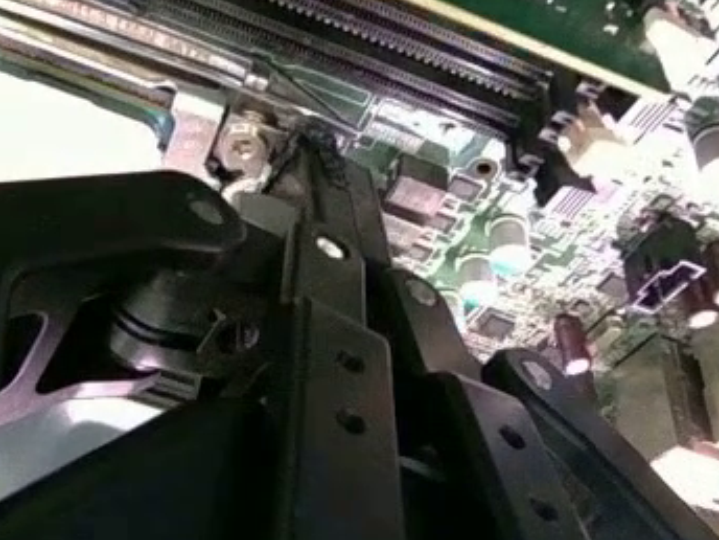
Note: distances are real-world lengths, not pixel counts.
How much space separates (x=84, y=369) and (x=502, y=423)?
53 millimetres

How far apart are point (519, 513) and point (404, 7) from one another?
0.08 meters

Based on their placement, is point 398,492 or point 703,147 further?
point 703,147

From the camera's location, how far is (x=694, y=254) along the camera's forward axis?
0.544 ft

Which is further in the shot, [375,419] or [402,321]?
[402,321]

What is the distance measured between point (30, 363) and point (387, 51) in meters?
0.08

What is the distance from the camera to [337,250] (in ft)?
0.42

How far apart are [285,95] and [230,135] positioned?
13mm

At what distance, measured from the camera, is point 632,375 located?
7.96 inches

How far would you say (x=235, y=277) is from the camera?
11.5cm

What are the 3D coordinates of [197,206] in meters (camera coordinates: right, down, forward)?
(-0.023, -0.009, 0.115)

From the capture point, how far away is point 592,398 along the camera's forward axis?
20.7 cm

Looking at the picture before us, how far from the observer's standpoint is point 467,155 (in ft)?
0.53

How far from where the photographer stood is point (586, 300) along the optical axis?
0.19 meters

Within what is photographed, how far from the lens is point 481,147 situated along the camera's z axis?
161mm

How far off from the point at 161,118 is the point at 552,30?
0.251 feet

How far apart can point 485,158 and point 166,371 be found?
0.261 feet

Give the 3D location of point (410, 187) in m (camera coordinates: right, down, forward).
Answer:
(0.009, -0.016, 0.160)

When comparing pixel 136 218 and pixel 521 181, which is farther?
pixel 521 181

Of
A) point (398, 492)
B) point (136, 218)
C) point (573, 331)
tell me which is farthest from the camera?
point (573, 331)

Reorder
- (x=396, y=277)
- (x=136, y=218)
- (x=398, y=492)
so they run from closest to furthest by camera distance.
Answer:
1. (x=398, y=492)
2. (x=136, y=218)
3. (x=396, y=277)

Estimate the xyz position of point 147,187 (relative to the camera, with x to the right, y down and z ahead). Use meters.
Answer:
(-0.029, -0.011, 0.112)

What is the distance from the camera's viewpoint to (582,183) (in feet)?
0.47
